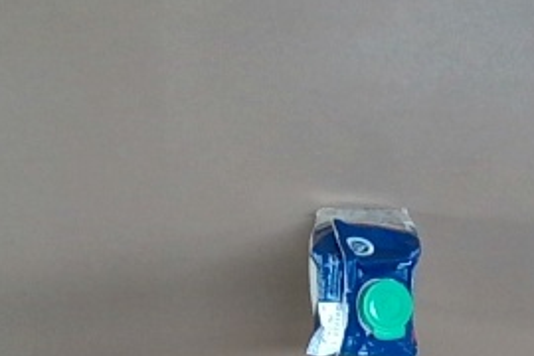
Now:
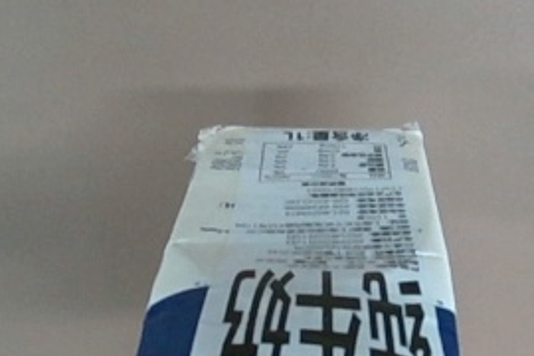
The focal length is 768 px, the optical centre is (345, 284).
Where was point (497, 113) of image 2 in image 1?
[434, 162]
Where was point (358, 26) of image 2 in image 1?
[347, 112]
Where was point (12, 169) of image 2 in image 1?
[129, 210]
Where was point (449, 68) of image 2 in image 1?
[403, 135]
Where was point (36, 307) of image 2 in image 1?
[133, 310]
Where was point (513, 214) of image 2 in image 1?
[451, 227]
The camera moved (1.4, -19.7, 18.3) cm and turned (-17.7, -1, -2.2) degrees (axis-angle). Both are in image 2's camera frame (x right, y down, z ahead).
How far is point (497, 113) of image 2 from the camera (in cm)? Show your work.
Match in image 1: (434, 162)
Lens distortion: small
With the camera's turn undone = (434, 162) rotated by (17.7, 1, 2.2) degrees = (468, -99)
Shift in y = -99 - 113 = -212 px
Pixels from centre = -99 - 284 = -383 px
Depth = (focal length * move down - pixels from centre * move ahead) / shift = (768 * (-19.7) - (-383) * 18.3) / (-212) = (-15129.6 - (-7008.9)) / (-212) = -8120.7 / (-212) = 38.3 cm
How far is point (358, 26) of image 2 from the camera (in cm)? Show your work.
Match in image 1: (347, 112)
Lens distortion: small
With the camera's turn undone = (347, 112) rotated by (17.7, 1, 2.2) degrees = (374, -165)
Shift in y = -165 - 26 = -191 px
Pixels from centre = -165 - 284 = -449 px
Depth = (focal length * move down - pixels from centre * move ahead) / shift = (768 * (-19.7) - (-449) * 18.3) / (-191) = (-15129.6 - (-8216.7)) / (-191) = -6912.9 / (-191) = 36.2 cm
